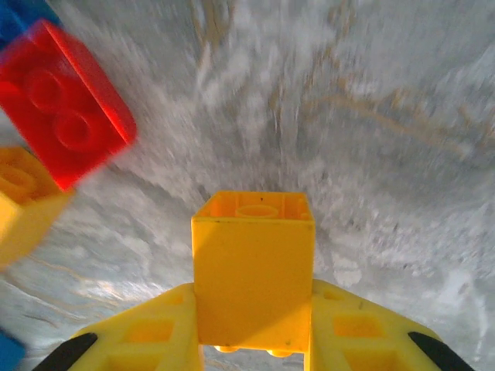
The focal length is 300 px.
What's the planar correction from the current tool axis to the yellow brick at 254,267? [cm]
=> right 0.0, then up 2.1
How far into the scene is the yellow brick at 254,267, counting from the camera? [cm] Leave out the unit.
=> 7.6
